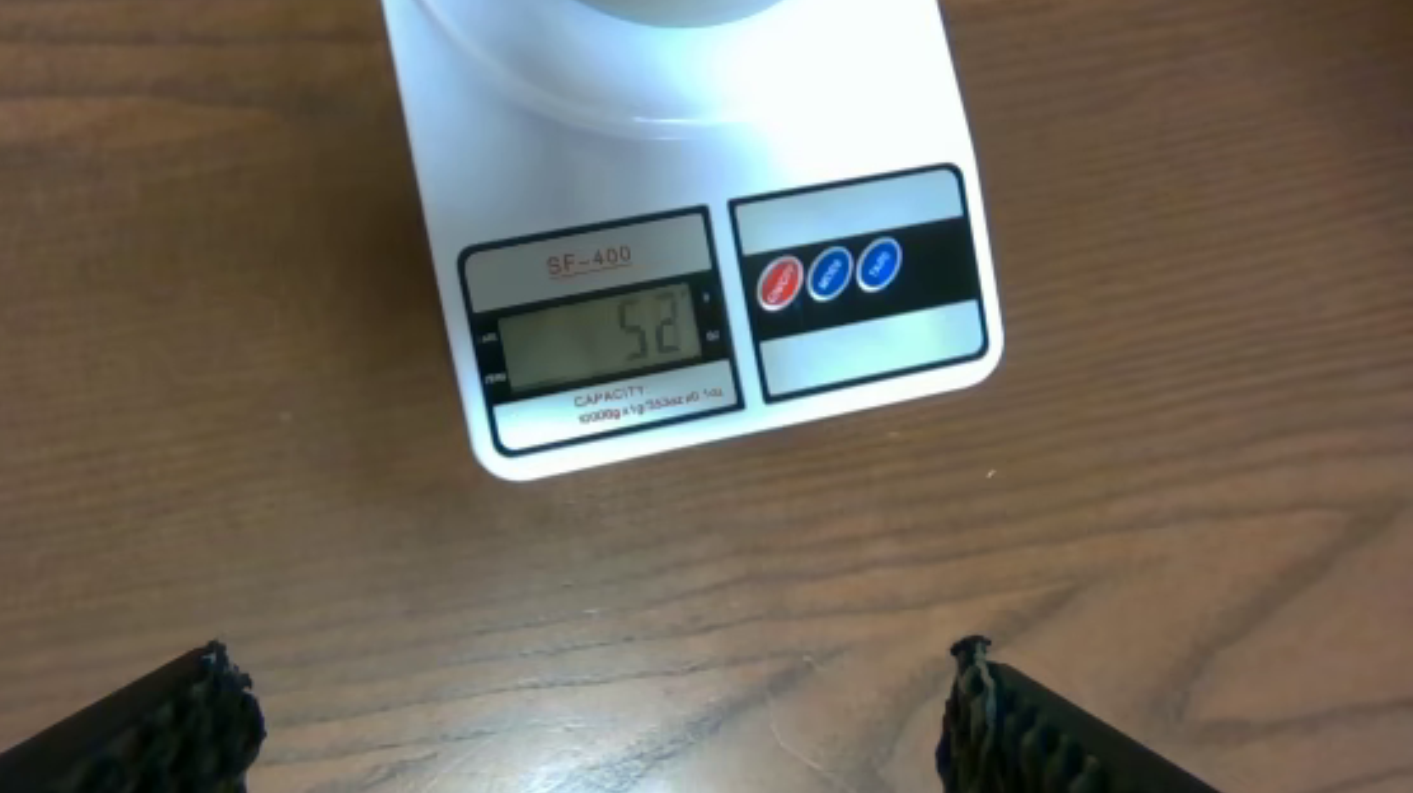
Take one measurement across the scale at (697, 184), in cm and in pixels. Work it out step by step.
Physical size ≈ 15.0 cm
Opposite edges: (428, 224), (965, 119)
Size in the image = √((965 - 428)² + (224 - 119)²) = 547 px
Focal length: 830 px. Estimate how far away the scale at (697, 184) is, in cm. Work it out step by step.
Depth = focal length × physical size / size in the image = 830 × 15.0 / 547 = 22.8 cm
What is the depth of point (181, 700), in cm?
8.7
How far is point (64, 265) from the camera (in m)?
0.220
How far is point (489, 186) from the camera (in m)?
0.212
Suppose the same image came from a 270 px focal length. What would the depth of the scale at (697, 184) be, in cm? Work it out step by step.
Depth = focal length × physical size / size in the image = 270 × 15.0 / 547 = 7.4 cm
